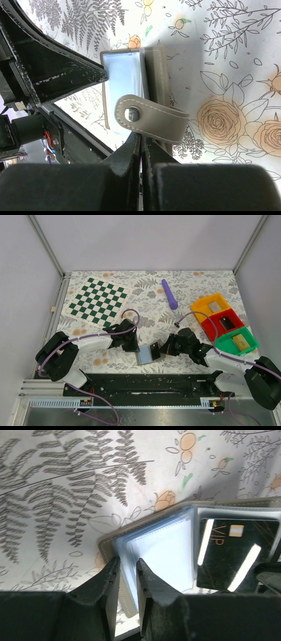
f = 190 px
What's the straight-line gap from fingertip to the dark credit card at pixel <233, 555> in centimeters?
Answer:
9.0 cm
